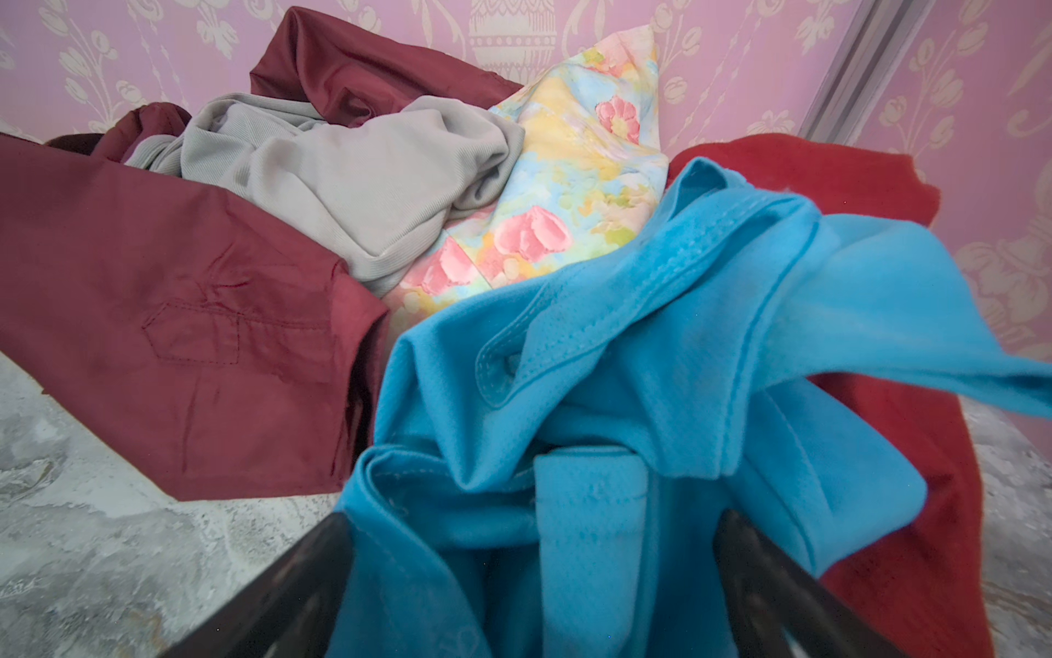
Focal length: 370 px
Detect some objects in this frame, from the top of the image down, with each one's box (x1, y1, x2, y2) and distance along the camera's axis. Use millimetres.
- maroon garment: [250, 7, 521, 127], 287 mm
- floral fabric: [384, 26, 668, 339], 201 mm
- gray cloth: [126, 94, 524, 296], 186 mm
- maroon garment: [91, 102, 191, 162], 239 mm
- maroon garment: [666, 133, 941, 227], 191 mm
- red cloth: [668, 134, 994, 658], 138 mm
- maroon garment: [0, 137, 386, 500], 176 mm

